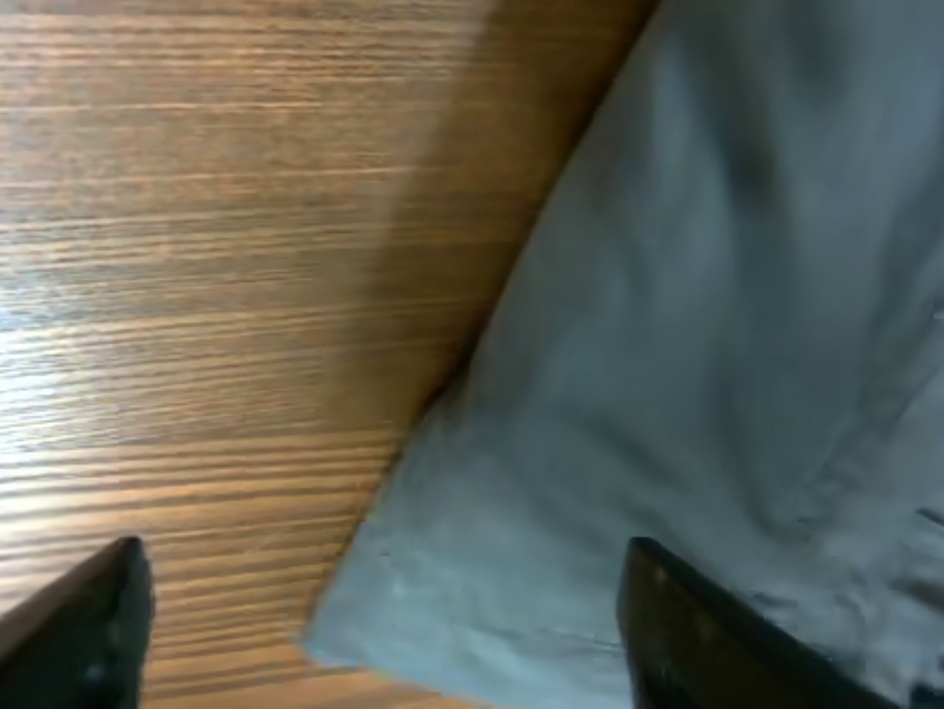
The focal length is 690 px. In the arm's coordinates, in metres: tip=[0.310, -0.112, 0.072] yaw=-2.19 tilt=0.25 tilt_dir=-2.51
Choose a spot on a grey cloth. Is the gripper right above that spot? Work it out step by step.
Grey cloth: pixel (773, 327)
Spot straight below the gripper: (306, 291)
Offset right in the picture ≈ 0.136 m
Offset up in the picture ≈ -0.024 m
Picture right, in the arm's axes = (cos(yaw), sin(yaw)) = (cos(-2.19), sin(-2.19)) = (-0.580, -0.814)
Picture up, in the arm's axes = (-sin(yaw), cos(yaw)) = (0.814, -0.580)
Move = offset right · picture right + offset up · picture up = 0.136 · (-0.580, -0.814) + (-0.024) · (0.814, -0.580) = (-0.098, -0.097) m
Goal = tip + move = (0.310, -0.112) + (-0.098, -0.097) = (0.212, -0.209) m
Length of the move = √((-0.098)² + (-0.097)²) = 0.138 m
Lined up (within 0.02 m)? 0.138 ≥ 0.02, so no
